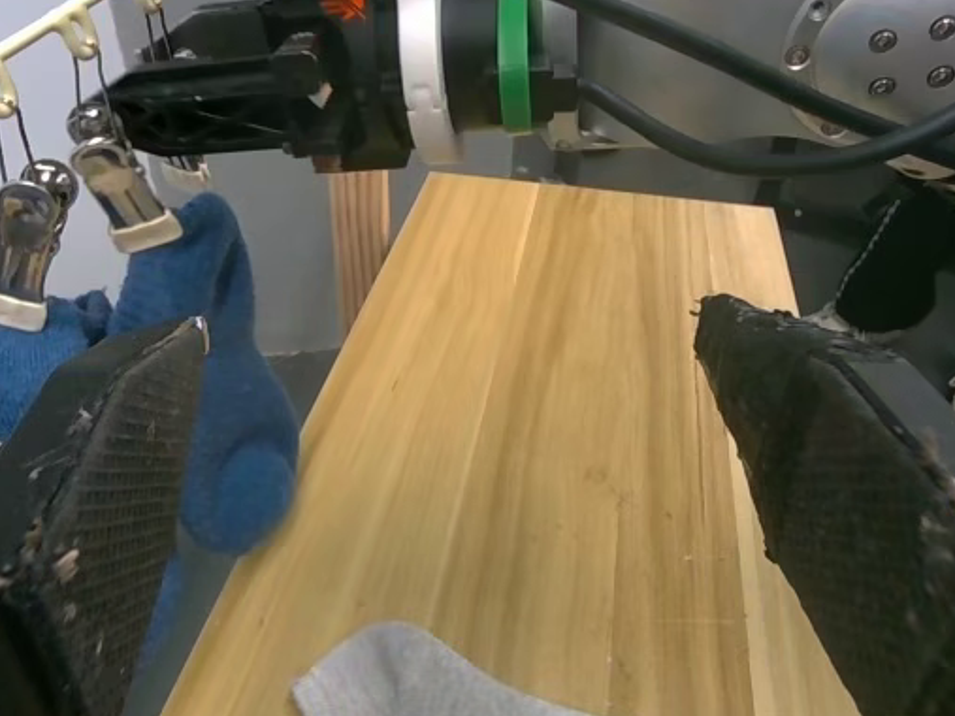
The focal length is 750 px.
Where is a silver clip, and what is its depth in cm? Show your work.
Position in the image: (142, 223)
Opposite edges: (75, 110), (154, 246)
Span in pixels = sqrt((154 - 75)**2 + (246 - 110)**2) = 157 px
True span ~ 4.6 cm
Distance = focal length * true span / span in pixels = 750 * 4.6 / 157 = 22.0 cm
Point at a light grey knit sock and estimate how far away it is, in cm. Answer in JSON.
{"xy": [392, 675], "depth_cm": 30.3}
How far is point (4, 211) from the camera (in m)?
0.19
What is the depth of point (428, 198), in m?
0.61
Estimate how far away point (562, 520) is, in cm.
36.2
